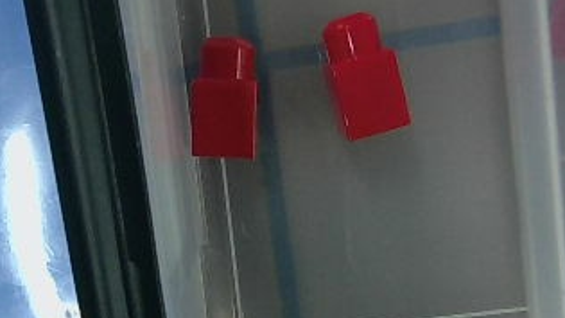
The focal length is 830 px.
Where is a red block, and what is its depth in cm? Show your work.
Position in the image: (361, 69)
Endpoints: (348, 16), (379, 134)
Size in the image = √((379 - 348)² + (134 - 16)²) = 122 px
Physical size ≈ 5.8 cm
Distance from the camera = focal length · physical size / size in the image = 830 · 5.8 / 122 = 39.5 cm
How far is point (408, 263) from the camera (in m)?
0.45
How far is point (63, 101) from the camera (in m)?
0.25
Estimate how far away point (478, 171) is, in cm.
43.5
